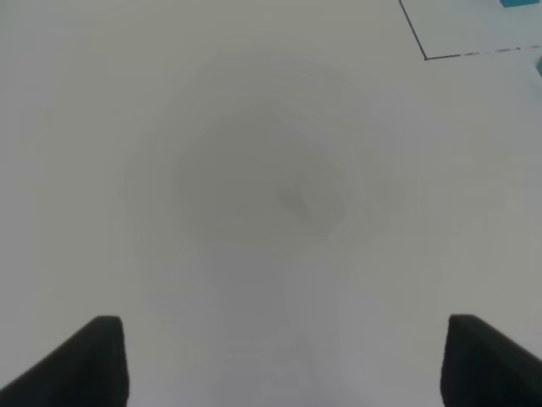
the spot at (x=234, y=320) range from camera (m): 0.37
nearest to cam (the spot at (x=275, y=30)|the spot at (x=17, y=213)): spot at (x=17, y=213)
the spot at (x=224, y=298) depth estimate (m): 0.37
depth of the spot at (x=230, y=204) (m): 0.42
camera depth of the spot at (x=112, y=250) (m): 0.39
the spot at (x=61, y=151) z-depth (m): 0.45
